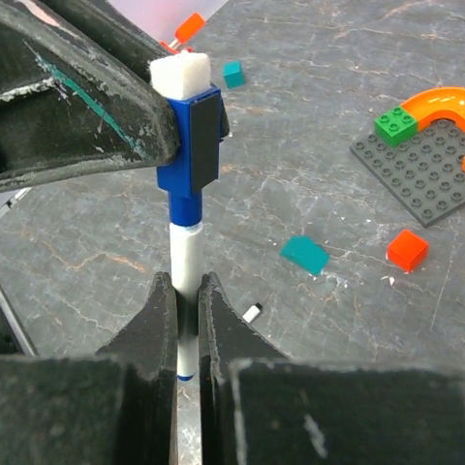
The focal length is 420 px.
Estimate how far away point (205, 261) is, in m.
0.488
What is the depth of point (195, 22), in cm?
72.7
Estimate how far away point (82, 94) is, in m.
0.098
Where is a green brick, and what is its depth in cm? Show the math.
Position in the image: (395, 125)
Endpoints: (387, 112), (404, 141)
Span in pixels = √((404 - 387)² + (141 - 112)²) = 34 px
Physical span ≈ 3.6 cm
Depth = focal length × physical span / span in pixels = 420 × 3.6 / 34 = 44.5 cm
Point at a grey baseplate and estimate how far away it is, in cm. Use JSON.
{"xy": [418, 169], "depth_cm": 43.3}
